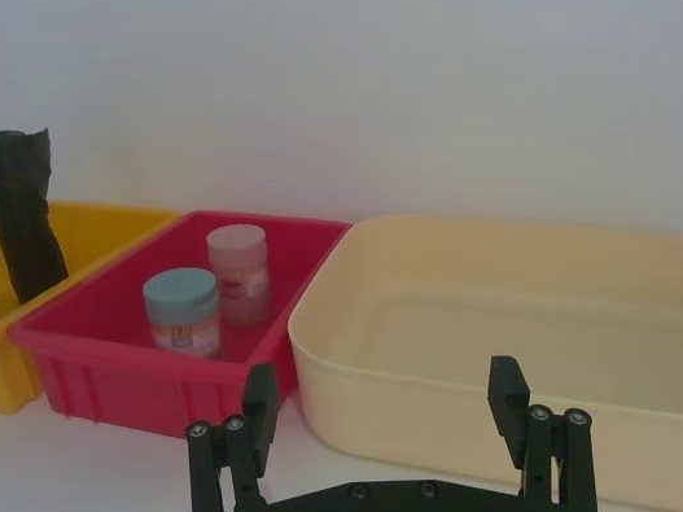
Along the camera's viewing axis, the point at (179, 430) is 34 cm out.
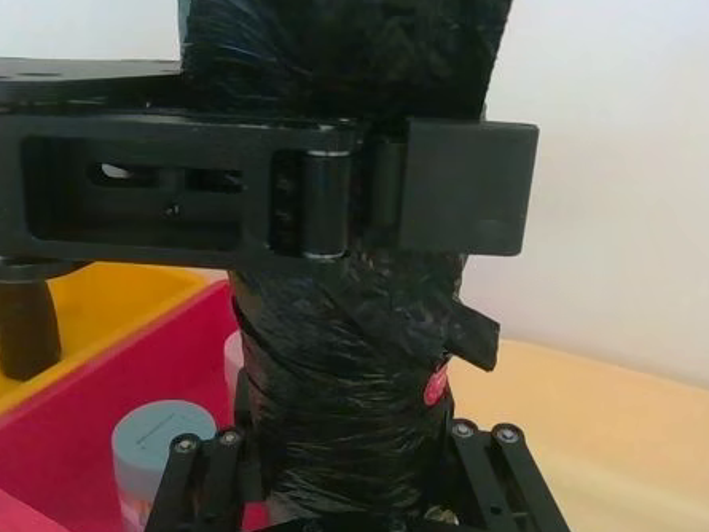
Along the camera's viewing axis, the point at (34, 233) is 8 cm out.
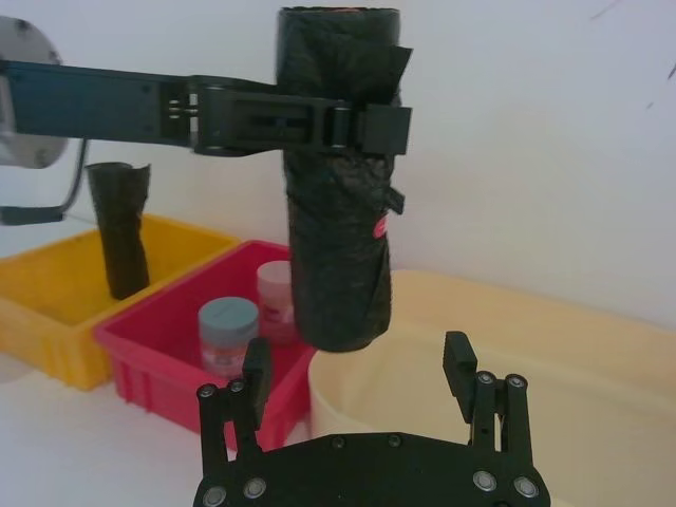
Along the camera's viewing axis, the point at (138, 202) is 46 cm out.
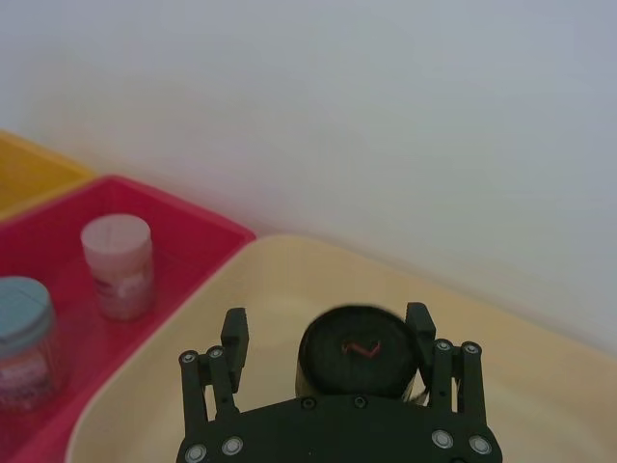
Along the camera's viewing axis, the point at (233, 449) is 10 cm out.
